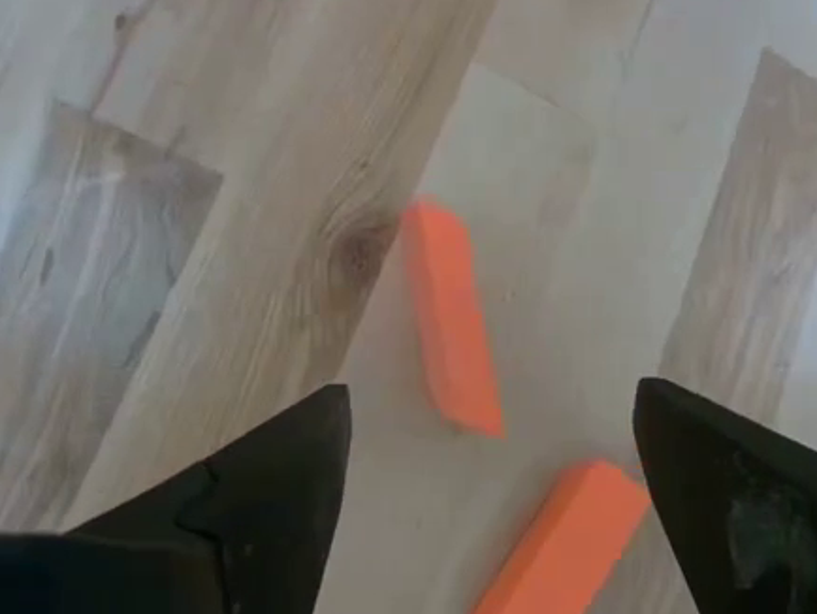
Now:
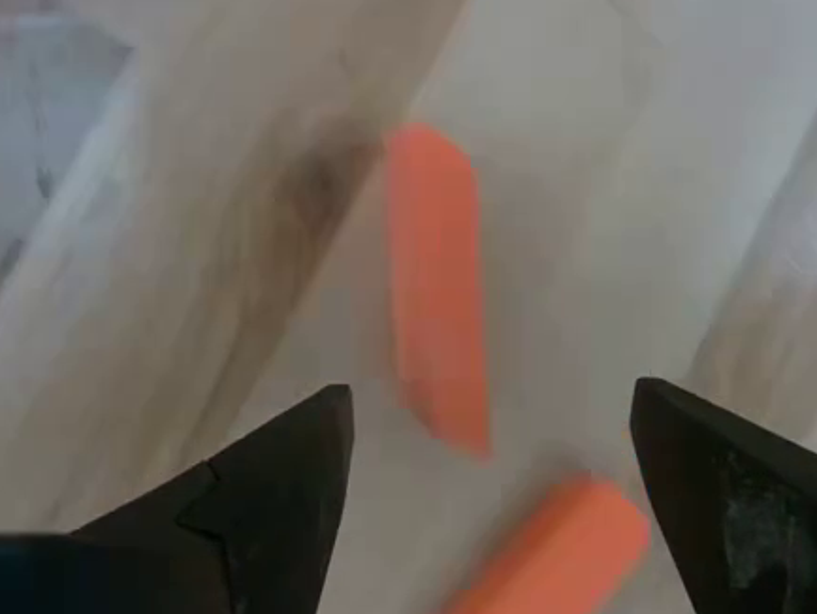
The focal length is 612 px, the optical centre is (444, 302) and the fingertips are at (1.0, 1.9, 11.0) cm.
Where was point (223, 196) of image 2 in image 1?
[290, 269]
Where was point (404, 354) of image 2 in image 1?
[431, 367]
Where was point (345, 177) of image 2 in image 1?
[376, 248]
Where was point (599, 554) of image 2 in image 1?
[606, 523]
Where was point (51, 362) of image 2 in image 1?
[180, 397]
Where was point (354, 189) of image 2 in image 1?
[383, 255]
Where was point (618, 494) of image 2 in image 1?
[617, 471]
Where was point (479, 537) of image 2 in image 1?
[505, 519]
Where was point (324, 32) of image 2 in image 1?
[351, 148]
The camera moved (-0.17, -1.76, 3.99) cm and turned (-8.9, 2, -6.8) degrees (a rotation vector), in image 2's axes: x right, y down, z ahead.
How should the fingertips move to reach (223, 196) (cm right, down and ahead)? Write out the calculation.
Match in image 1: (290, 269)
Lens distortion: small
Without the rotation = (290, 269) rotated by (8.9, -2, 6.8) degrees = (274, 151)
Shift in x = 274 - 223 = 51 px
Pixels from centre = 274 - 444 = -170 px
Depth = (focal length * move right - pixels from centre * move ahead) / shift = (612 * (-0.17) - (-170) * 3.99) / 51 = (-104.04 - (-678.3)) / 51 = 574.26 / 51 = 11.3 cm
Right of the camera = (x - centre x) * depth / focal length = (223 - 444) * 11.3 / 612 = -4.1 cm
Down from the camera = (y - centre y) * depth / focal length = (196 - 302) * 11.3 / 612 = -2.0 cm
Offset = (right, down, depth) - fingertips = (-4.1, -2.0, 11.3) - (1.0, 1.9, 11.0) = (-5.1, -3.9, 0.3) cm
Between the fingers? no
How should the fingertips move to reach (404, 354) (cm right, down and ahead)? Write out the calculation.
Match in image 1: (431, 367)
Lens distortion: small
Without the rotation = (431, 367) rotated by (8.9, -2, 6.8) degrees = (408, 269)
Shift in y = 269 - 354 = -85 px
Pixels from centre = 269 - 302 = -33 px
Depth = (focal length * move down - pixels from centre * move ahead) / shift = (612 * (-1.76) - (-33) * 3.99) / (-85) = (-1077.12 - (-131.67)) / (-85) = -945.45 / (-85) = 11.1 cm
Right of the camera = (x - centre x) * depth / focal length = (404 - 444) * 11.1 / 612 = -0.7 cm
Down from the camera = (y - centre y) * depth / focal length = (354 - 302) * 11.1 / 612 = 0.9 cm
Offset = (right, down, depth) - fingertips = (-0.7, 0.9, 11.1) - (1.0, 1.9, 11.0) = (-1.7, -1.0, 0.1) cm
Between the fingers? maybe
